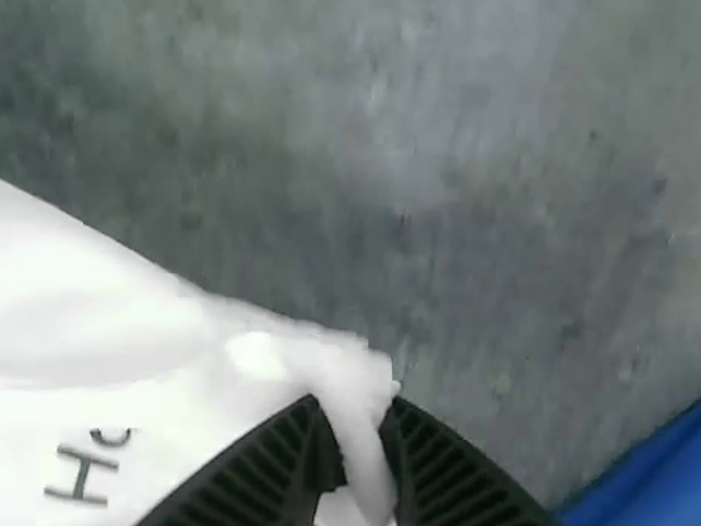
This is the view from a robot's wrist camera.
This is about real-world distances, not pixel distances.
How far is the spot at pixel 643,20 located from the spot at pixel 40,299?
Close to 0.215 m.

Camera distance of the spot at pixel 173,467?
Approximately 0.143 m.

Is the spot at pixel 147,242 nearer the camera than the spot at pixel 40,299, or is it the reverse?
The spot at pixel 40,299 is nearer the lens.

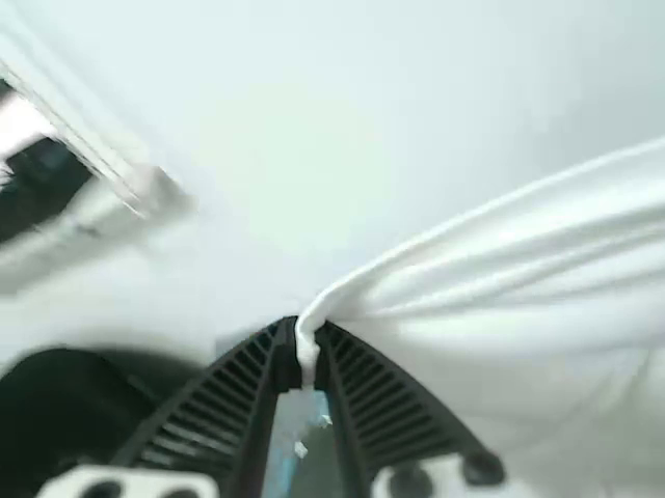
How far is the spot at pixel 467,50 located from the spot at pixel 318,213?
Close to 0.239 m.

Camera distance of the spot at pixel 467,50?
Approximately 0.408 m.

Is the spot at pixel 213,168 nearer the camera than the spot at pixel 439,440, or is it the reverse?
The spot at pixel 439,440 is nearer the lens.

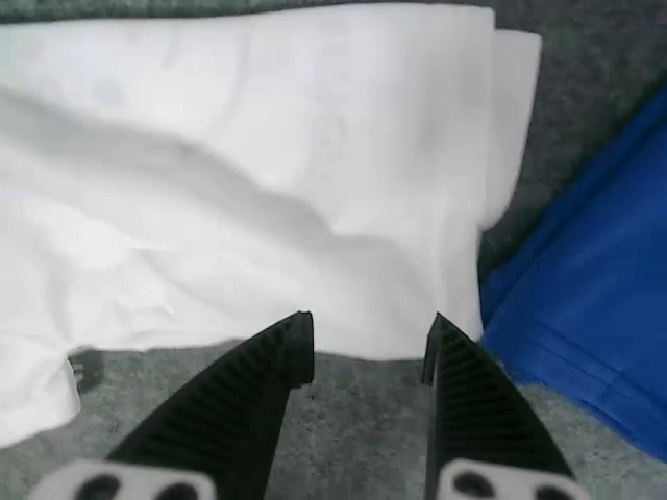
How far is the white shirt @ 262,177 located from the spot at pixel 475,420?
Close to 0.132 m.

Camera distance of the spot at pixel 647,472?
Approximately 0.249 m.

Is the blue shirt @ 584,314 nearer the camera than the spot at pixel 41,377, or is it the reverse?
The blue shirt @ 584,314 is nearer the lens.

